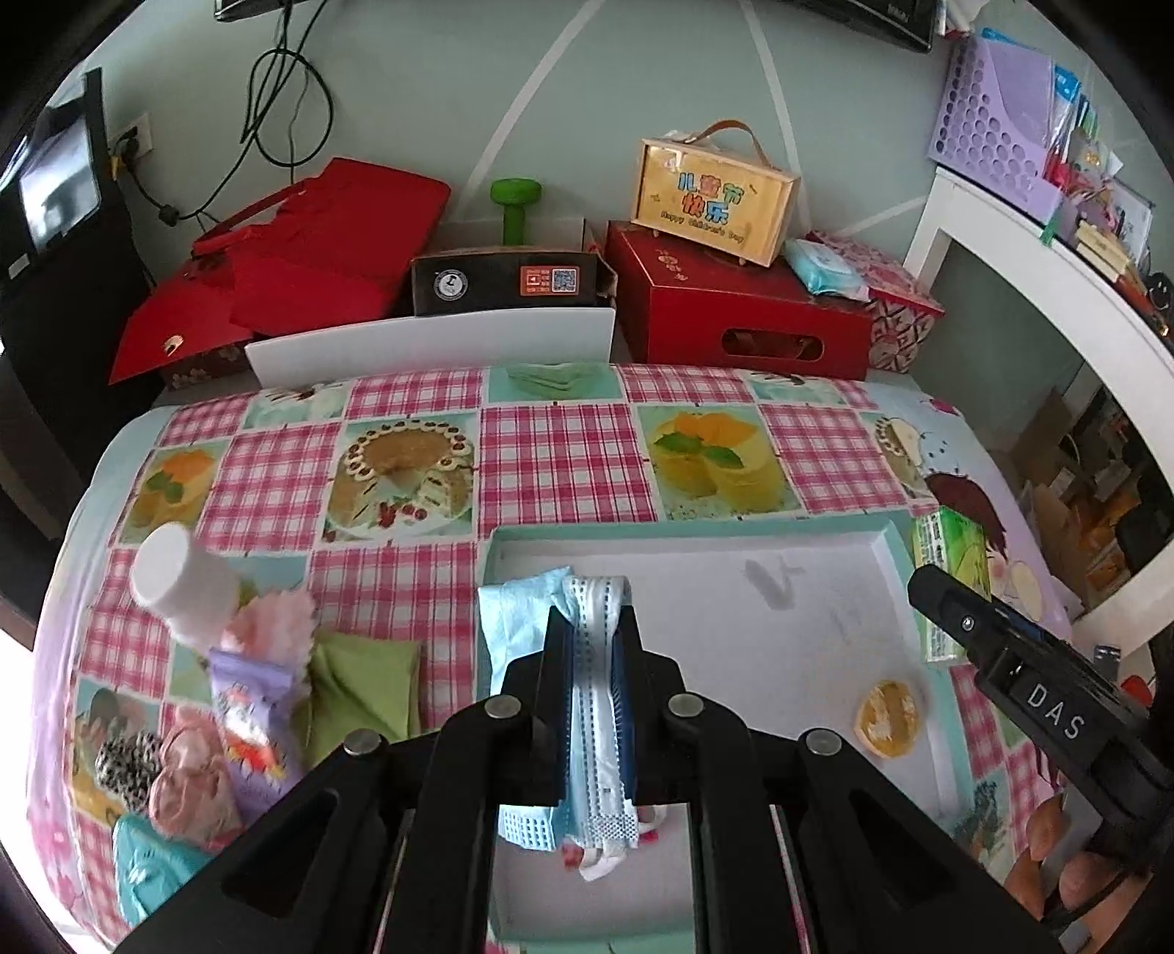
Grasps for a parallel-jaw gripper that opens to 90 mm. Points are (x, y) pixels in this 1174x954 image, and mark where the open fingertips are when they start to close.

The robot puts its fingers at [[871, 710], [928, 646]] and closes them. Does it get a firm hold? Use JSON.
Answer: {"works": false, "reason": "finger_hits_object"}

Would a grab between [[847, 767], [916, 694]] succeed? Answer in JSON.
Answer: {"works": true}

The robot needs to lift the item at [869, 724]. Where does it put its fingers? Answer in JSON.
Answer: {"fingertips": [[869, 673], [892, 773]]}

